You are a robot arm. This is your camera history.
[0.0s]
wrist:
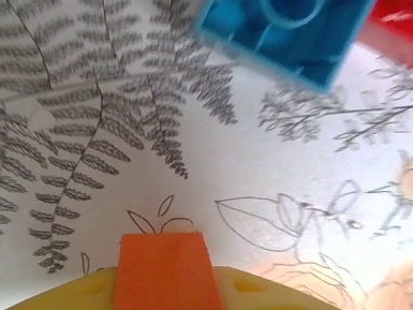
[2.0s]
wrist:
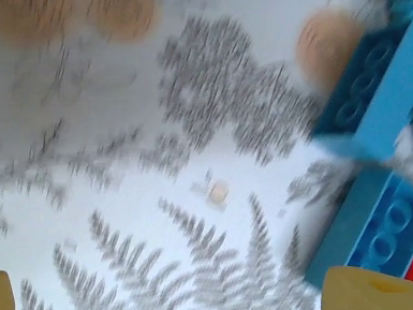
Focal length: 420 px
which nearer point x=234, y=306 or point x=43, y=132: point x=43, y=132
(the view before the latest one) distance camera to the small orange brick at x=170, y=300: 0.071 metres
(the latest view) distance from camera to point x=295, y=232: 0.206 metres
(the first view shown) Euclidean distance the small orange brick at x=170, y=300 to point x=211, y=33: 0.052 metres
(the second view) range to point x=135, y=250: 0.177 metres
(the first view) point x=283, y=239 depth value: 0.122 metres
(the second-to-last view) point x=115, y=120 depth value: 0.109 metres
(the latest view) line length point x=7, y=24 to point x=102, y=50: 0.038 metres
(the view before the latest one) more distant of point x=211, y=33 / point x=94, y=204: point x=94, y=204
